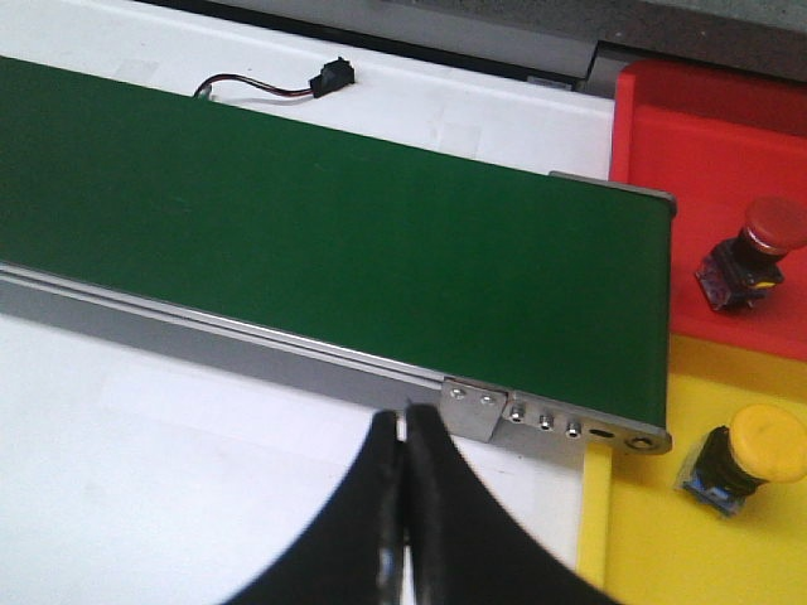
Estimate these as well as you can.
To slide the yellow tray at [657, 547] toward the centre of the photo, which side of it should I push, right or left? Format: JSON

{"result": "right"}

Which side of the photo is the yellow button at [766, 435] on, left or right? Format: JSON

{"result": "right"}

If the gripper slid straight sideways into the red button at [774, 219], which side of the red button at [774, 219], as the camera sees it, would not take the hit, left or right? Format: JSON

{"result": "right"}

